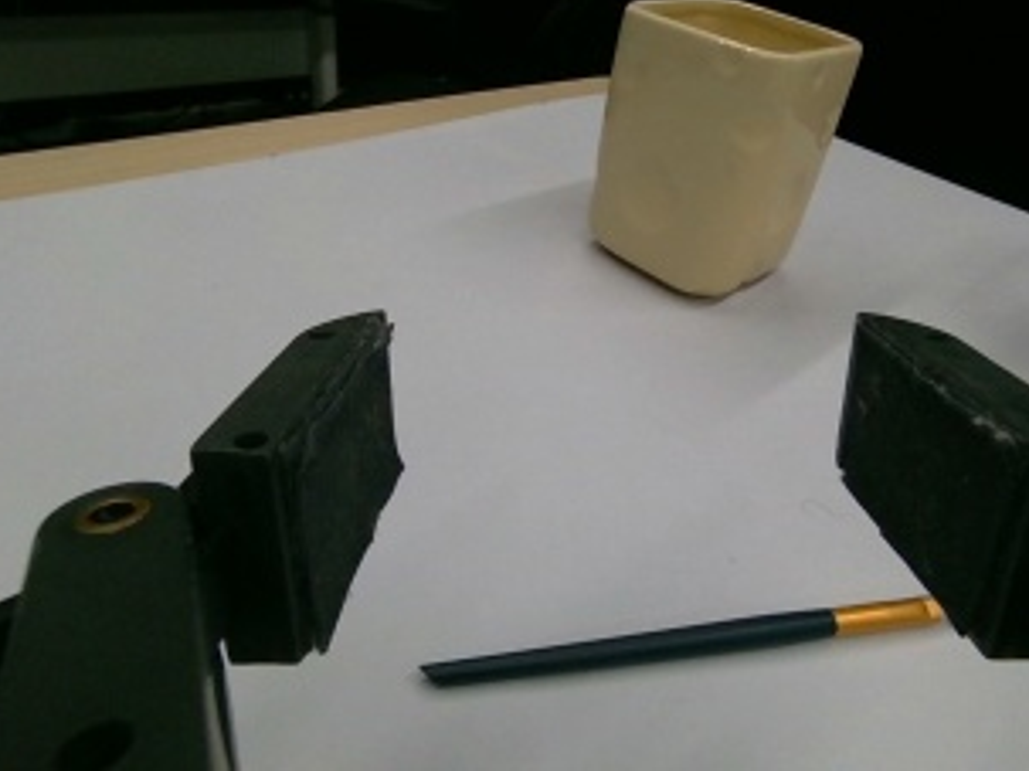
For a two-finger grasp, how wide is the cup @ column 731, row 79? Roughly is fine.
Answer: 10 cm
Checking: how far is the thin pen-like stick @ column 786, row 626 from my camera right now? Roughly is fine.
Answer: 19 cm
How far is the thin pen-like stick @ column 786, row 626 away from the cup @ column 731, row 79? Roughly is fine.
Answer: 19 cm
